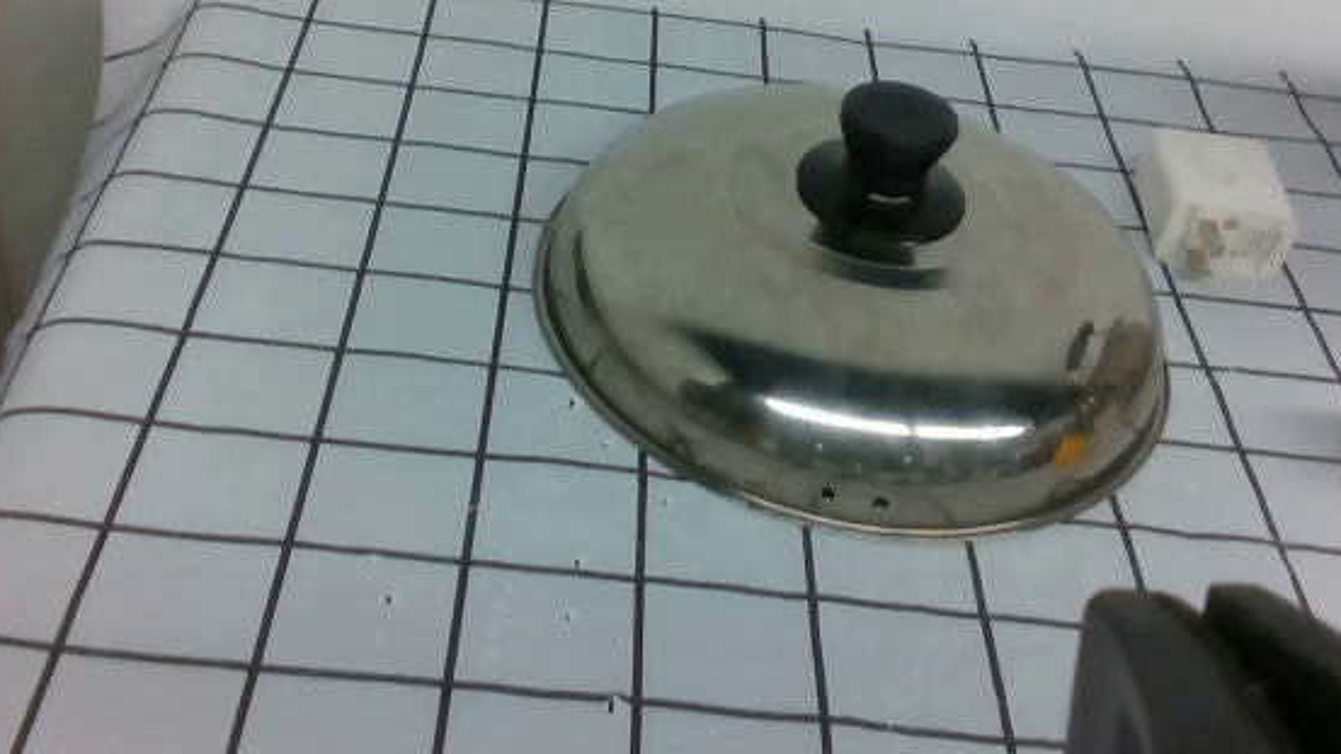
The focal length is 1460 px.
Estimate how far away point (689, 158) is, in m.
0.535
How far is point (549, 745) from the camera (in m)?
0.368
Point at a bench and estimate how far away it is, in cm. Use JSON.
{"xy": [338, 454], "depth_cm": 43.9}
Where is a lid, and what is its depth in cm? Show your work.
Pixel: (854, 321)
Opposite edges: (537, 310), (1157, 310)
Size in the image = 1157 - 537 = 620 px
Real size ≈ 21.2 cm
Depth = focal length · real size / size in the image = 1460 · 21.2 / 620 = 49.9 cm
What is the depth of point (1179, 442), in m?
0.496
